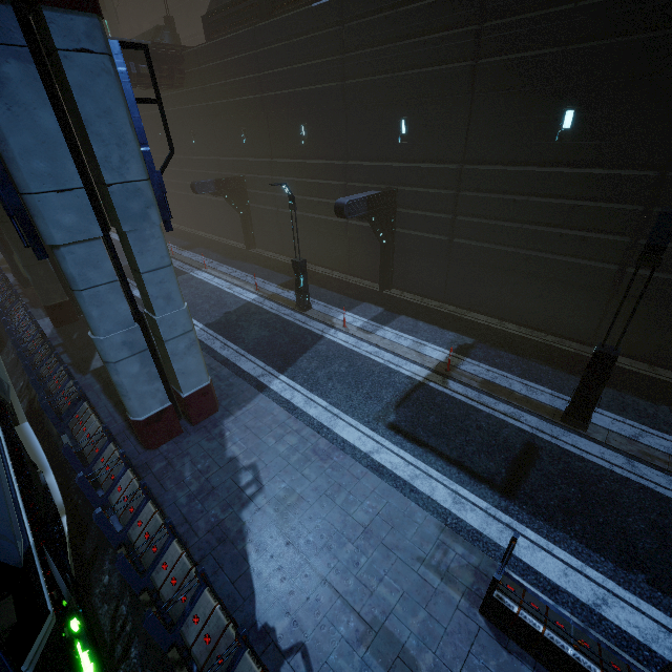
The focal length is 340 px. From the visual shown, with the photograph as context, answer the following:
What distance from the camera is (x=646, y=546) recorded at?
22.0 ft

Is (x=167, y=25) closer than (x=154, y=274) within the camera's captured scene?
No

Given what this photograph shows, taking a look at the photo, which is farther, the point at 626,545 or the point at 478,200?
the point at 478,200

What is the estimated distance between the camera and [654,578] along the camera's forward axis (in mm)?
6246

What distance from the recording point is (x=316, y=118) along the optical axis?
16.9 m

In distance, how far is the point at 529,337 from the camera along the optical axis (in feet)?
43.6

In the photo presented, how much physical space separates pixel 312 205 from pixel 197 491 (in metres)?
16.0

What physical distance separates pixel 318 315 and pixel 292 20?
44.4 ft

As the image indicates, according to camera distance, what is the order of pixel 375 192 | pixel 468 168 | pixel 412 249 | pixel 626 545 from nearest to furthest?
pixel 626 545
pixel 468 168
pixel 375 192
pixel 412 249

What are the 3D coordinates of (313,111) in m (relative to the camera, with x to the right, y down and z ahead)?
(-1.13, -11.26, 16.88)

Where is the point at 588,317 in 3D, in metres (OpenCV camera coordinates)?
(9.29, -0.68, 12.37)

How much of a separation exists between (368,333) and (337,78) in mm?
11550

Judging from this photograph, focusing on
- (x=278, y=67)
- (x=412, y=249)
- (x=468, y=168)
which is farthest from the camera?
(x=278, y=67)

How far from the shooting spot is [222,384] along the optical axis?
11.6 m

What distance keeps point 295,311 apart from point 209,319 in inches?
158

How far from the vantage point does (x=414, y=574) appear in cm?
645

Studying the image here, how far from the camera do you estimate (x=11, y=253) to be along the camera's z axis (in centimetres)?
1891

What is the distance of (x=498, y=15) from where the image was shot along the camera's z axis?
34.6 ft

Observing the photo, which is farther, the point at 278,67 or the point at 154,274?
the point at 278,67

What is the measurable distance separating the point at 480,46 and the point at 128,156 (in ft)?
38.2

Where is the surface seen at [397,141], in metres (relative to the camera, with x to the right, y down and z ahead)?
(2.66, -8.44, 14.55)

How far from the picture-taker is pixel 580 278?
38.9 ft

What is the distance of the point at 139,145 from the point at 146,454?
7548mm
